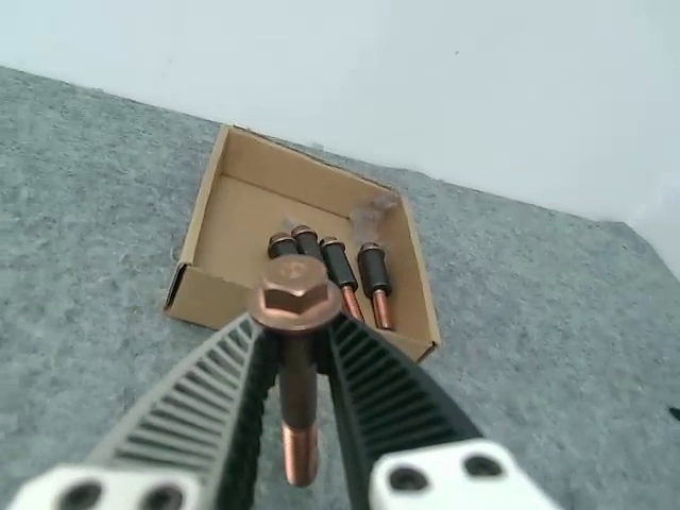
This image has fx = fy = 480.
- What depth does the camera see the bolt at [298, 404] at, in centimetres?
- Around 13.6 cm.
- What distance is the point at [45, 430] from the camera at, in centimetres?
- Around 21.7 cm.
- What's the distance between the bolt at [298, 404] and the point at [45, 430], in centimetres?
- Around 15.0 cm.
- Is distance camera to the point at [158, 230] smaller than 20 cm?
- Nope.
